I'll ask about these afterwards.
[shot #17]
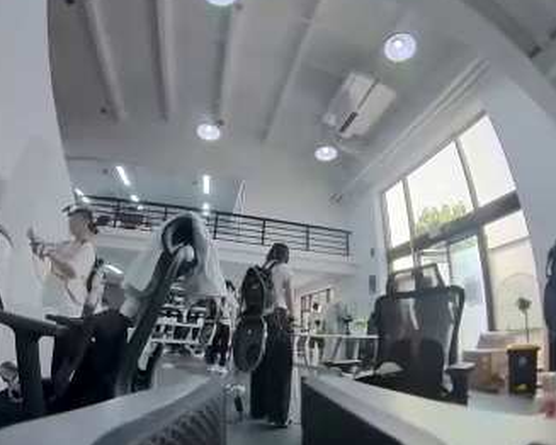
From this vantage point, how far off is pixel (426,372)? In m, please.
Around 1.03 m
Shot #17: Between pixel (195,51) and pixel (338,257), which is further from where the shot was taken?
Pixel (338,257)
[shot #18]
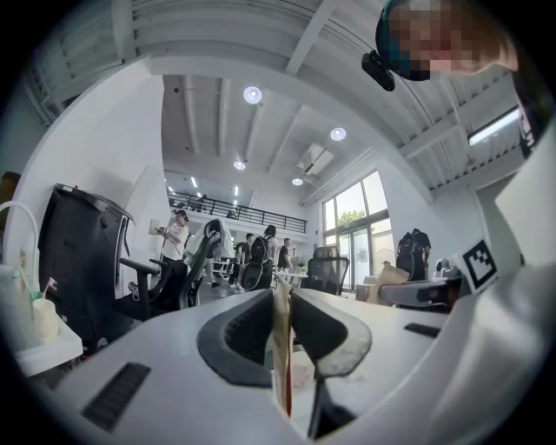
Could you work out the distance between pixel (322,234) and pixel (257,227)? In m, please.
Around 2.98 m
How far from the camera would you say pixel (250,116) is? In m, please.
Around 4.16 m
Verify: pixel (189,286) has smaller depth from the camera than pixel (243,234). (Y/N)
Y
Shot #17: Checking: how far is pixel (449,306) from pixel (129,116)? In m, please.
Around 7.48 m
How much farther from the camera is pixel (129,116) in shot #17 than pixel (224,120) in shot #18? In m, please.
1.72 m
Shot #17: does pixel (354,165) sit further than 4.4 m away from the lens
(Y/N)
Y
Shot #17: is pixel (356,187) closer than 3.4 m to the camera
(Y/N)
N
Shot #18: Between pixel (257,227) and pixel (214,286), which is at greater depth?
Pixel (257,227)
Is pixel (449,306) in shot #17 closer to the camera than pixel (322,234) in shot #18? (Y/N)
Y
